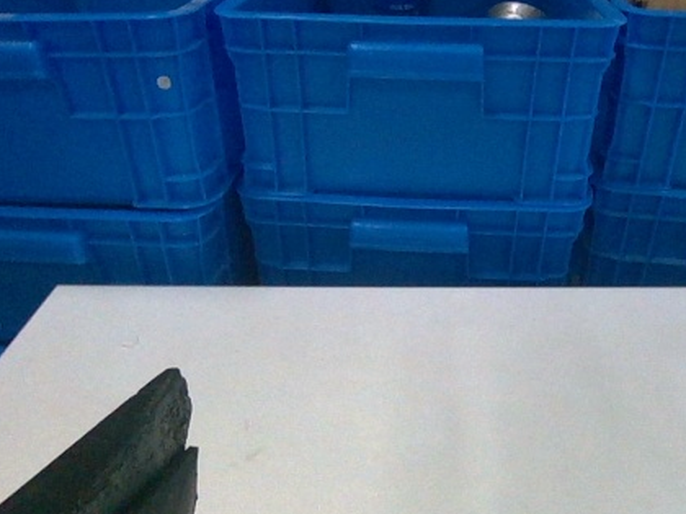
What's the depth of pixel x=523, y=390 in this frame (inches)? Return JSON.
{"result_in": 17}
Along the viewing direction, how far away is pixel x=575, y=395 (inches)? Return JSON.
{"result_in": 17}
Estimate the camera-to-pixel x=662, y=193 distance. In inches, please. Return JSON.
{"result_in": 22}
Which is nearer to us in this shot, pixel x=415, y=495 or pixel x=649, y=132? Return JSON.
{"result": "pixel x=415, y=495"}
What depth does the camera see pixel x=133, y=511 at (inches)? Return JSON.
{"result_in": 3}
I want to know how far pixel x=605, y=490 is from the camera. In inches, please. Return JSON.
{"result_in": 15}
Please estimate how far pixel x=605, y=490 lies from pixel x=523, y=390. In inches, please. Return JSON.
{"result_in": 3}
